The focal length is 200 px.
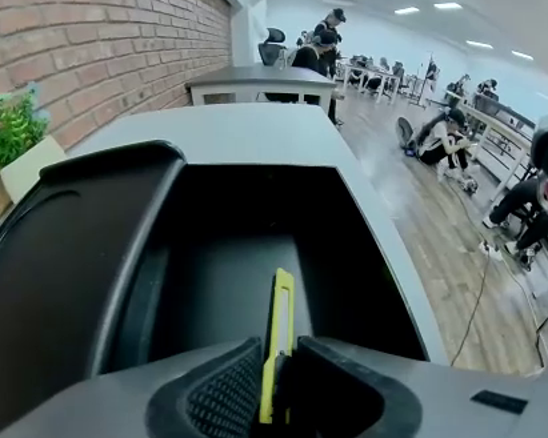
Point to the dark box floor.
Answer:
[236, 254]

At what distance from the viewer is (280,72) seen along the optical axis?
126.8 cm

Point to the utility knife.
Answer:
(282, 316)

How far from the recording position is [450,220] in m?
1.351

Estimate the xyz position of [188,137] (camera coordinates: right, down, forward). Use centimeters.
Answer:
(-15.8, -15.4, 35.5)

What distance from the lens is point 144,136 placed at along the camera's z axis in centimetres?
37.7

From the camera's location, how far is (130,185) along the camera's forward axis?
10.8 centimetres

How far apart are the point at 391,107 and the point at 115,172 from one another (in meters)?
5.477

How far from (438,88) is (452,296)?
5180 millimetres

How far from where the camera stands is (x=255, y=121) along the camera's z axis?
1.361 ft

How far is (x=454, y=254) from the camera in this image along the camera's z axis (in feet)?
3.588

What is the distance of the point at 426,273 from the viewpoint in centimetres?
99.5

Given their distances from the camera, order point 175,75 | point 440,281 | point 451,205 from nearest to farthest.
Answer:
point 175,75, point 440,281, point 451,205

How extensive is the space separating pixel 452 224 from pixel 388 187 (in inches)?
24.74

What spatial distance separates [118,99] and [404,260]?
82.0 cm

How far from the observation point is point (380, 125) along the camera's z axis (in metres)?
2.928

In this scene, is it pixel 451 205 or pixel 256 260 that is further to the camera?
pixel 451 205

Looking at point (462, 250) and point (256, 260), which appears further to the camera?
point (462, 250)

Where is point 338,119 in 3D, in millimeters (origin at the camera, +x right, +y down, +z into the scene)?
(936, -1507, 2820)
